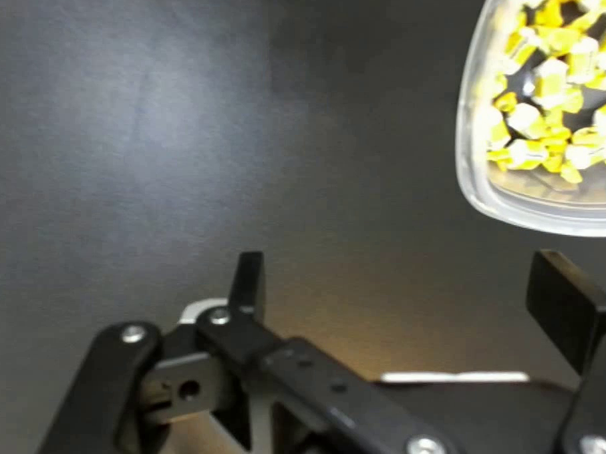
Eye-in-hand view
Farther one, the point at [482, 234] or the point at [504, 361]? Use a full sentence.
In this photo, of the point at [482, 234] and the point at [504, 361], the more distant one is the point at [504, 361].

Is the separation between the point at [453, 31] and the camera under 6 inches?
No.

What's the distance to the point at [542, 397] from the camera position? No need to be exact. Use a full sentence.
The point at [542, 397] sits 4 inches from the camera.

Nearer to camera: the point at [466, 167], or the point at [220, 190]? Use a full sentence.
From the camera's viewpoint, the closer of the point at [466, 167] and the point at [220, 190] is the point at [466, 167].

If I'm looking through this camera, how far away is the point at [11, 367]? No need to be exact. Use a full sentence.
The scene depth at the point at [11, 367] is 14 inches.

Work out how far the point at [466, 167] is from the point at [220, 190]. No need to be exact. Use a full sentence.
The vector from the point at [466, 167] to the point at [220, 190] has a length of 6 inches.

